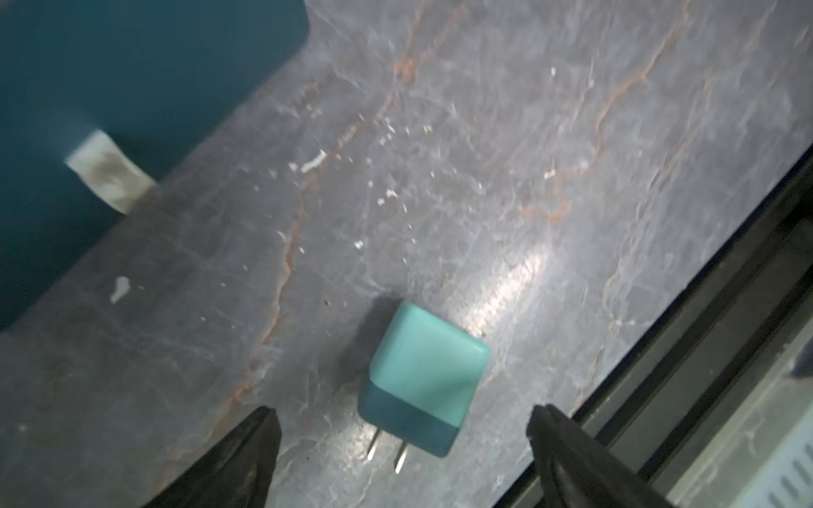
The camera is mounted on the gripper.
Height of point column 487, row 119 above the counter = 0.0 cm
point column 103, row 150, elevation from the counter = 3.3 cm
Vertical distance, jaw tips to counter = 4.0 cm
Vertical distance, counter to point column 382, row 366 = 2.6 cm
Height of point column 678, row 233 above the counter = 0.0 cm
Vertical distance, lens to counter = 13.6 cm
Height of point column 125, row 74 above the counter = 3.9 cm
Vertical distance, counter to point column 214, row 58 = 2.4 cm
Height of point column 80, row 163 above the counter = 3.2 cm
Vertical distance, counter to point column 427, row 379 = 2.7 cm
